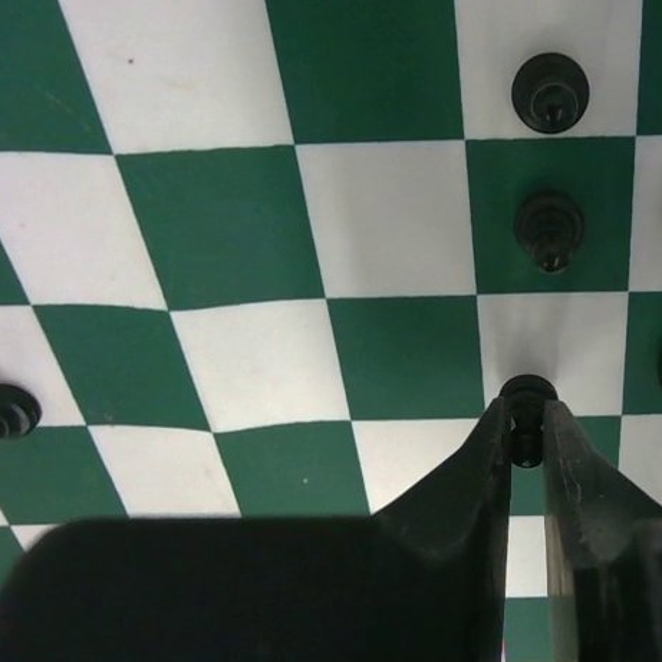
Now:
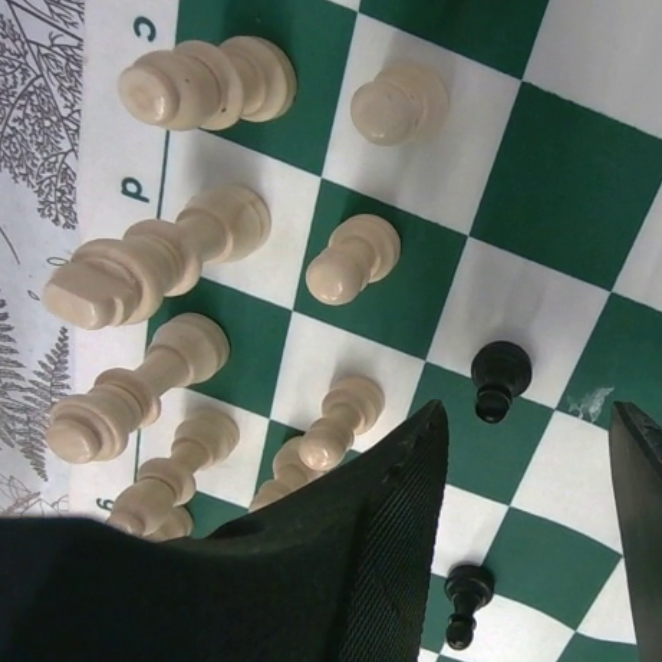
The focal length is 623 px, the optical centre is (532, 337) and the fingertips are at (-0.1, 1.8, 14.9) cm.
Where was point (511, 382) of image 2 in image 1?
out of view
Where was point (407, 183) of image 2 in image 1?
out of view
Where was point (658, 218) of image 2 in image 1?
[6, 222]
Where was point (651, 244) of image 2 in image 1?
[22, 248]
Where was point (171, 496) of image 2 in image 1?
out of view
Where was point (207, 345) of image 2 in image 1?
out of view
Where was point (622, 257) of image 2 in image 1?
[11, 270]
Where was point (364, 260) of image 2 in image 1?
out of view
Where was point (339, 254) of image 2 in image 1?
out of view
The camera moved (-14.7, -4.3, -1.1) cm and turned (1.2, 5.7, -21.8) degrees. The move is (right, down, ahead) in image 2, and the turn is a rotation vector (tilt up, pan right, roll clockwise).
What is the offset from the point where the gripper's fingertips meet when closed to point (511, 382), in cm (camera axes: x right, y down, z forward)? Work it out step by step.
In image 1: out of view, so can't triangulate
Estimated depth ≈ 15.5 cm
Right of the camera = (x - centre x) × depth / focal length = (511 - 532) × 15.5 / 623 = -0.5 cm
Down from the camera = (y - centre y) × depth / focal length = (382 - 337) × 15.5 / 623 = 1.1 cm
From the fingertips = (right, down, depth) - fingertips = (-0.5, 1.1, 15.5) - (-0.1, 1.8, 14.9) = (-0.4, -0.7, 0.6) cm
Between the fingers? maybe
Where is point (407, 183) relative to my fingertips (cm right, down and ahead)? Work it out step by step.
In image 1: out of view, so can't triangulate
Estimated depth ≈ 14.4 cm
Right of the camera = (x - centre x) × depth / focal length = (407 - 532) × 14.4 / 623 = -2.9 cm
Down from the camera = (y - centre y) × depth / focal length = (183 - 337) × 14.4 / 623 = -3.6 cm
From the fingertips = (right, down, depth) - fingertips = (-2.9, -3.6, 14.4) - (-0.1, 1.8, 14.9) = (-2.8, -5.4, -0.5) cm
Between the fingers? no
